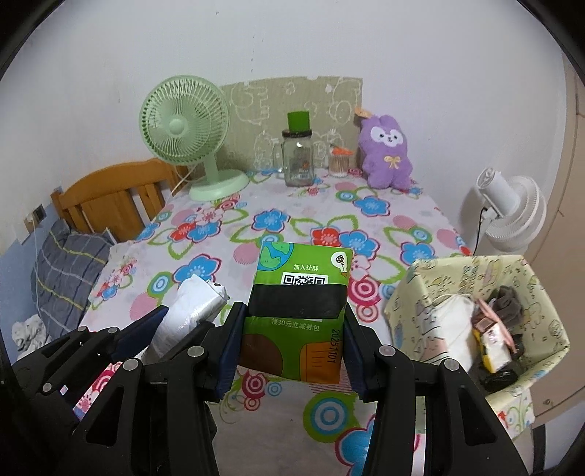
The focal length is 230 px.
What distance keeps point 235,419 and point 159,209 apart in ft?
2.612

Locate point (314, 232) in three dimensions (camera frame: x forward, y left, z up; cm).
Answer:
(40.5, -4.3, 3.4)

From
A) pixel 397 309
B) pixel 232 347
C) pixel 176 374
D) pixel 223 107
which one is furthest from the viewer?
pixel 223 107

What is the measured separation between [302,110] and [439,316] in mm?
604

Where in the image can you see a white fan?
[512, 212]

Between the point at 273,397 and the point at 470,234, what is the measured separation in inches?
39.80

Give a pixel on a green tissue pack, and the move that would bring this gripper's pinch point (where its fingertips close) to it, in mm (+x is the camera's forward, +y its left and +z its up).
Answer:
[300, 311], offset (-25, -3, 8)

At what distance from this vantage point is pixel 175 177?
0.655 metres

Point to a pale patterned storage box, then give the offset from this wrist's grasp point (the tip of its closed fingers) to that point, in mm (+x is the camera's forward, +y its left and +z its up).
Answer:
[421, 289], offset (41, -112, 3)

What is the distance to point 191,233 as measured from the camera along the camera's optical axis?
0.437 metres

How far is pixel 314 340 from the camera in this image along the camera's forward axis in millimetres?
96

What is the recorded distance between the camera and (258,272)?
0.121 m

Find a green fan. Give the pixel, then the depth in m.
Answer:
(187, 124), 0.378 m

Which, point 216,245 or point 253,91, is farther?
point 253,91

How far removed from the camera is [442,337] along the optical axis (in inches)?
5.17

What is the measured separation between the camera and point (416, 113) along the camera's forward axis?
1.661ft

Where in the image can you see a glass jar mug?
(298, 157)

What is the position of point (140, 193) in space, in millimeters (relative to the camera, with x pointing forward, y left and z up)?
(706, 578, 220)

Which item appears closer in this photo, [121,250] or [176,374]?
[176,374]

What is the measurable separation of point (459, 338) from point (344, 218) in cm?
31.7

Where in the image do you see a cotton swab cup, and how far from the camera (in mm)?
(338, 164), 571 mm

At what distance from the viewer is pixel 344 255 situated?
0.386 feet

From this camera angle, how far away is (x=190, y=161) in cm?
46.2
